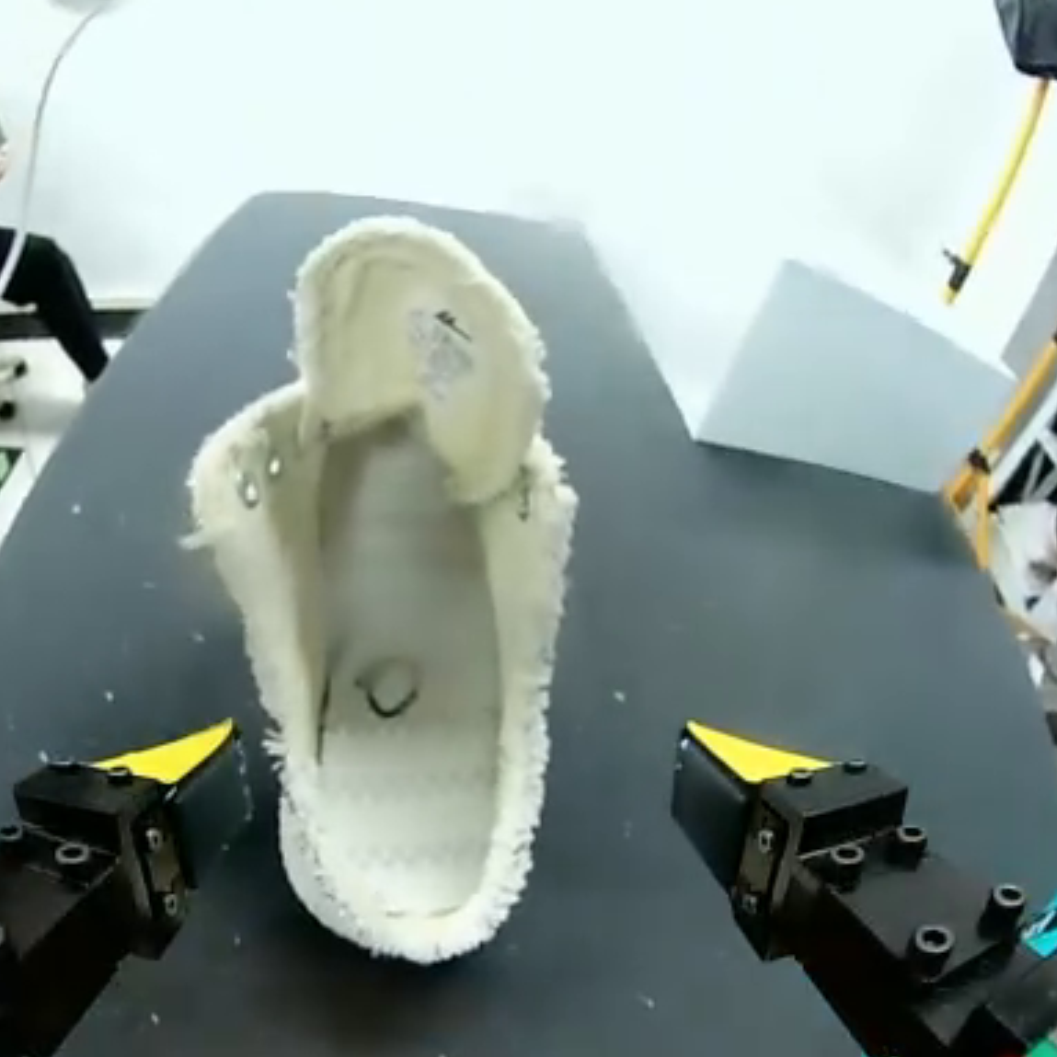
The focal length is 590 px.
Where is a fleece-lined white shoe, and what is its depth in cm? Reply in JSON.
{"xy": [398, 732], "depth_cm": 19.2}
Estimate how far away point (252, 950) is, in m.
0.139
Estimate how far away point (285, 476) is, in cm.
17.7
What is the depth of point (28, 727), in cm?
16.6
